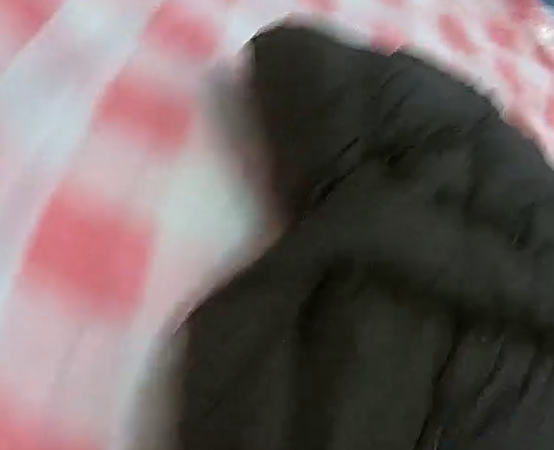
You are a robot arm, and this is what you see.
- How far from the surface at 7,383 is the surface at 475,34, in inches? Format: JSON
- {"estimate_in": 31.9}
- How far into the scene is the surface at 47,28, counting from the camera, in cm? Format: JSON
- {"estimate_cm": 27.7}
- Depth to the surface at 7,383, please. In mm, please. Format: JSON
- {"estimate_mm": 162}
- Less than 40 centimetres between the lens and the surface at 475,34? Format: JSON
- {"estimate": false}
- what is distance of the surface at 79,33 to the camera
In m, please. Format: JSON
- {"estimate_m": 0.304}
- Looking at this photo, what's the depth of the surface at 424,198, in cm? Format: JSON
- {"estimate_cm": 28.5}
